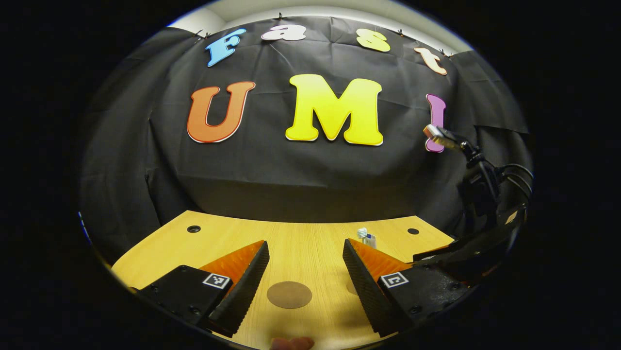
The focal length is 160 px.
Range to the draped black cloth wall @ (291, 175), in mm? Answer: 483mm
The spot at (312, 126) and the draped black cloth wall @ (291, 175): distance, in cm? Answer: 19.5cm
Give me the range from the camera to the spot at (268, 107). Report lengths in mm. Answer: 472mm
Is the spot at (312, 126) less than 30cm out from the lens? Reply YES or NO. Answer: NO
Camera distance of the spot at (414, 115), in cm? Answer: 45.9cm
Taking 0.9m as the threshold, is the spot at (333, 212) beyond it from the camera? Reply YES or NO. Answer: NO
